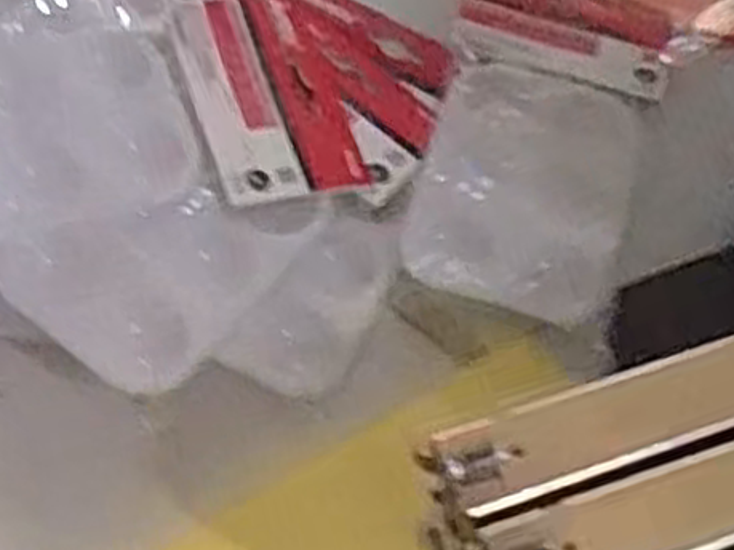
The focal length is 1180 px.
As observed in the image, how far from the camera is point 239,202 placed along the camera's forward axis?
46.6 cm

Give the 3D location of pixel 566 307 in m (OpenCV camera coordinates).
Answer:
(0.078, 0.013, 0.463)

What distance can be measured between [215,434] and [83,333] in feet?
0.202

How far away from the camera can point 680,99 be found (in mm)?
538

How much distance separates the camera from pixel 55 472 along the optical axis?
1.423 ft

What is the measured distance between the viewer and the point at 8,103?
0.465 meters

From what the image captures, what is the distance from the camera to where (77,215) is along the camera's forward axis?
0.443 m

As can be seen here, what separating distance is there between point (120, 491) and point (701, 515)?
0.214 meters

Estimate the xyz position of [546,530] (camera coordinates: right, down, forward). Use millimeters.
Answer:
(46, 65, 306)

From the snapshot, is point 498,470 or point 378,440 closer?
point 498,470

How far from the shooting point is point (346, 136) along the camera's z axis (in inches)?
19.73

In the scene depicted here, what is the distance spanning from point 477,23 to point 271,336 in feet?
0.644

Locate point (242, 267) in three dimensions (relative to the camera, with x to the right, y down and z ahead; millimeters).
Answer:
(-49, -3, 459)

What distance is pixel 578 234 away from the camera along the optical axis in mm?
482

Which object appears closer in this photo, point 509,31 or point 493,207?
point 493,207

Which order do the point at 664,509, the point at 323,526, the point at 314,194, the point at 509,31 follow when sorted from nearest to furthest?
the point at 664,509 < the point at 323,526 < the point at 314,194 < the point at 509,31

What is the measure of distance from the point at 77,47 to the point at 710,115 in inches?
10.89

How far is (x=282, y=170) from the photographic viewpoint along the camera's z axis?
0.480 m

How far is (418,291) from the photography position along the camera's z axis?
472 millimetres

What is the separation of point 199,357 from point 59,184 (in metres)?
0.084

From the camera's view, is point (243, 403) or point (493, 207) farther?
point (493, 207)

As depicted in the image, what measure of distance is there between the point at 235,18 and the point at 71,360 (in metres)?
0.165

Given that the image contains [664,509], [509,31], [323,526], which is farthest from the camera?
[509,31]
